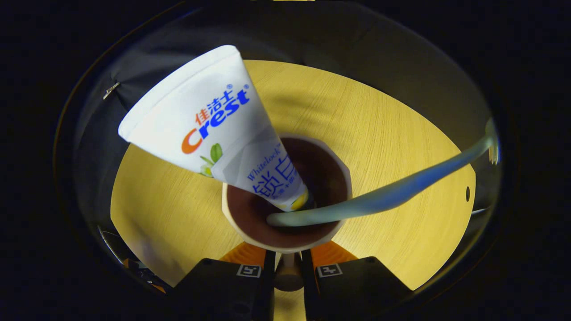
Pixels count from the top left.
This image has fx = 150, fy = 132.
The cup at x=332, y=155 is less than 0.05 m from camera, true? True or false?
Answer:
false
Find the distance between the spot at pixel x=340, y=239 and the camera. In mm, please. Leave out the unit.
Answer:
154
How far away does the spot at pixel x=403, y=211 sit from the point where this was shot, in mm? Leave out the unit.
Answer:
157
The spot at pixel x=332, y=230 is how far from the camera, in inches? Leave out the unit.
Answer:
3.0
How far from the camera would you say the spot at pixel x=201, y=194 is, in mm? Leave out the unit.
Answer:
183
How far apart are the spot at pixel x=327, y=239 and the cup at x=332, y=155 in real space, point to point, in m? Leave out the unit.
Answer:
0.060
